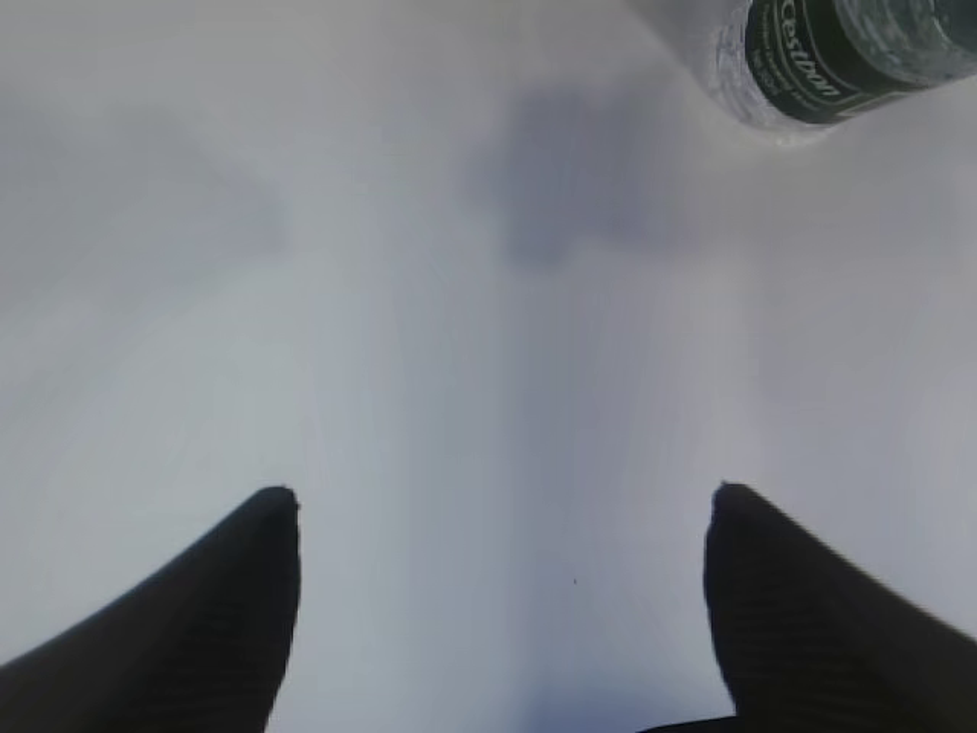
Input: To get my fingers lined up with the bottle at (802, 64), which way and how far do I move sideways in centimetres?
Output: Right: 9.7 centimeters
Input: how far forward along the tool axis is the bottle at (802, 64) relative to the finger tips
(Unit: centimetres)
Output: 15.7 centimeters
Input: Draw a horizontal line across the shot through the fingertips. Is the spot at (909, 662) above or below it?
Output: Below
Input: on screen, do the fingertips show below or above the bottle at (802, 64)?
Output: Below
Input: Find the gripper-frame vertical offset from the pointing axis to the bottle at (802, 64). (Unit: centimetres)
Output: Up: 6.9 centimeters
